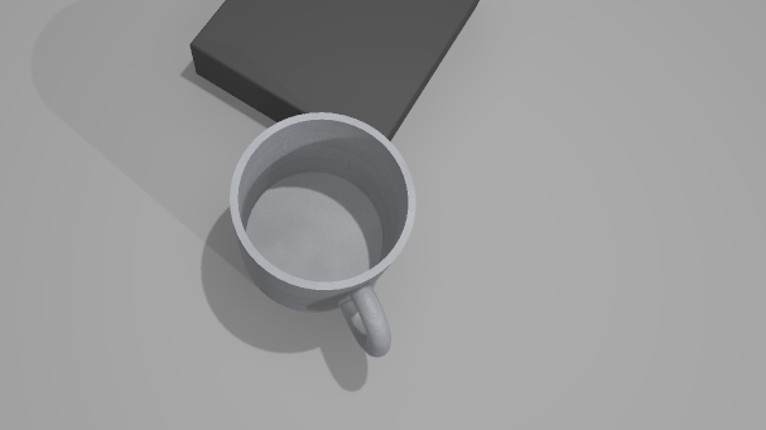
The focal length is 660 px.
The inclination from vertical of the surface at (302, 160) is 1°.
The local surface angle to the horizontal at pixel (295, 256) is 0°.
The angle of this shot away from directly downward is 19°.
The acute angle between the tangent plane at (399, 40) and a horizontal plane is 0°.
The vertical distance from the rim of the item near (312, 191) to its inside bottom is 64 millimeters.
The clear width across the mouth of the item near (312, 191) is 69 millimeters.
